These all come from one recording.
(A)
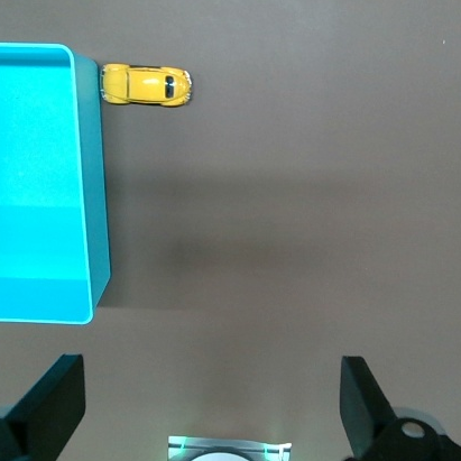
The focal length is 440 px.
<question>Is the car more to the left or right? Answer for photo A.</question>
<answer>Left</answer>
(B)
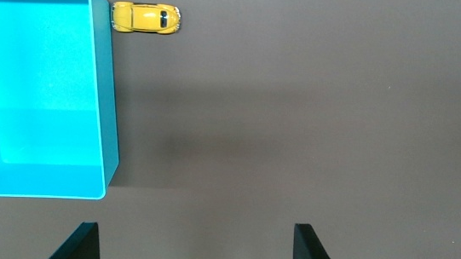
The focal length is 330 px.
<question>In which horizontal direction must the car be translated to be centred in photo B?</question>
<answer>Right</answer>
